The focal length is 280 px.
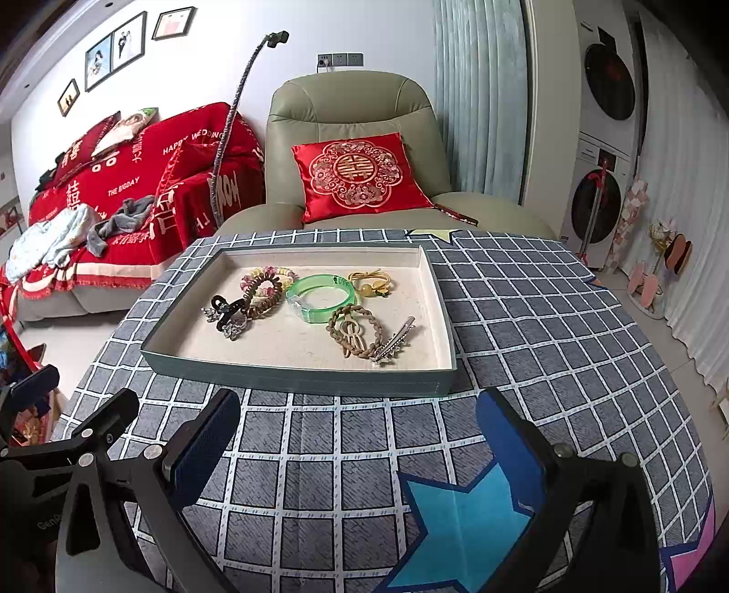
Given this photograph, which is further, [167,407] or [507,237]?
[507,237]

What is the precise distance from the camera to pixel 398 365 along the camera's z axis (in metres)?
0.241

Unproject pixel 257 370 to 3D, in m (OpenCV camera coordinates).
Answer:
(-0.076, 0.045, 0.203)

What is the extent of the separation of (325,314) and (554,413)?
0.238 m

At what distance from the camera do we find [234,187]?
106.9cm

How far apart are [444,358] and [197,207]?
2.890 ft

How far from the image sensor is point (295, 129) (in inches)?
37.15

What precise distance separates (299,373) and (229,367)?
59 mm

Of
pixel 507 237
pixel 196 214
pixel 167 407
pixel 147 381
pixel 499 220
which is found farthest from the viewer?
pixel 196 214

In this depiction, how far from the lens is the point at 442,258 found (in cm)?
39.3

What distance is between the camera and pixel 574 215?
3.720ft

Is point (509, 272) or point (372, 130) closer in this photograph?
point (509, 272)

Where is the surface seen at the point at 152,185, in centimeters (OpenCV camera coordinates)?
(-114.7, -70.7, 114.9)

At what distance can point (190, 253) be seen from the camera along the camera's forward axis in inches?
17.55

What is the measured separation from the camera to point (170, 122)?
1.044 metres

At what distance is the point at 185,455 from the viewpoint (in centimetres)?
5.8

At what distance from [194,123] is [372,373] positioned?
1.629 metres

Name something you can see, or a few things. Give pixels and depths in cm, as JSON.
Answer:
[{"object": "desk", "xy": [524, 329], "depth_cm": 27.2}]
